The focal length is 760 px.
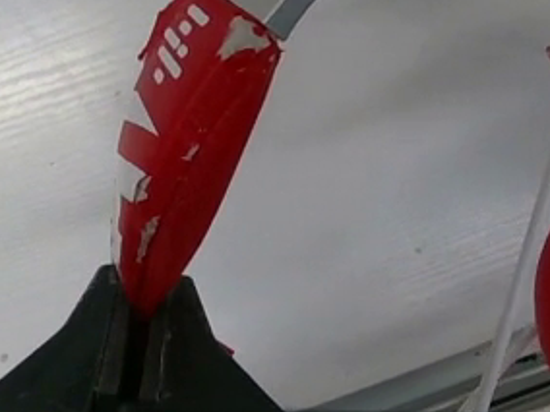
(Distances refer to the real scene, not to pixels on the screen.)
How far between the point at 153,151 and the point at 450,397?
0.340 m

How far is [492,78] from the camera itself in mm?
394

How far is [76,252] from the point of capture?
36.7cm

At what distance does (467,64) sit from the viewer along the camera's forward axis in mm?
390

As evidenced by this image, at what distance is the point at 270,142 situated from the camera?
1.236ft

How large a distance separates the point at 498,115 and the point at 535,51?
0.036 m

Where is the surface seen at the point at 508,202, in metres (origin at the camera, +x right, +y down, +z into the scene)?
(0.118, -0.002, 0.406)

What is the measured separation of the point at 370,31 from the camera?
14.89 inches

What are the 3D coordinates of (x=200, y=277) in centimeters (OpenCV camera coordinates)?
(-3.8, 3.6, 38.1)

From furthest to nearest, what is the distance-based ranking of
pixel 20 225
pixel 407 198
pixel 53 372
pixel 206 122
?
1. pixel 407 198
2. pixel 20 225
3. pixel 206 122
4. pixel 53 372

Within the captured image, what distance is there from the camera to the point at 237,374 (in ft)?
0.305

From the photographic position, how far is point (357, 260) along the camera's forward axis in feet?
1.295

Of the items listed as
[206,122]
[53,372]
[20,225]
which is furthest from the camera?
[20,225]

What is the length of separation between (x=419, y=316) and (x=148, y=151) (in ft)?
1.030

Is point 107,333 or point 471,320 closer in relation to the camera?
point 107,333

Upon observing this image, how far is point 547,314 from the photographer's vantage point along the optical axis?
0.684ft

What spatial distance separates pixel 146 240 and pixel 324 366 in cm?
29.9

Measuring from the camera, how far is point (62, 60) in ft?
1.155

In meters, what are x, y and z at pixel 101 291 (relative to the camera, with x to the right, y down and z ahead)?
(-0.029, 0.014, 0.125)

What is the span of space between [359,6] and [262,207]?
0.356ft

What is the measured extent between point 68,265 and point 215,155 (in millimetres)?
274

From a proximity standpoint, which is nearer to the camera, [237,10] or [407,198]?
[237,10]

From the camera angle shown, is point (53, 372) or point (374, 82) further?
point (374, 82)
